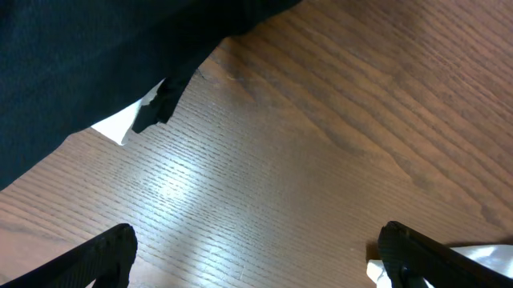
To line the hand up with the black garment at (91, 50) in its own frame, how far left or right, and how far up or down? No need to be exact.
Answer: Aligning the claw with the black garment at (91, 50) in the gripper's own frame takes 6 centimeters left and 6 centimeters up.
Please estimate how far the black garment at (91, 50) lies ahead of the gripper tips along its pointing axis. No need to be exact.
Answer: Still 4 centimeters.
